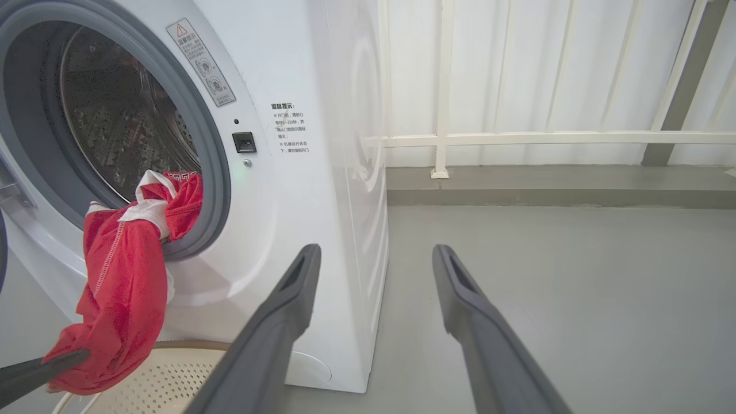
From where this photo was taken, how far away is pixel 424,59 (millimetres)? about 1046 mm
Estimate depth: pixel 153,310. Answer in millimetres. about 332 mm
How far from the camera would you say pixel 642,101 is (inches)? about 40.0 in
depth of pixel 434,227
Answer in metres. about 0.992 m
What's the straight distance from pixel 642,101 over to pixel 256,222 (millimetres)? about 1441 mm
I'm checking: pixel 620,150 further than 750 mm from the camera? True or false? true
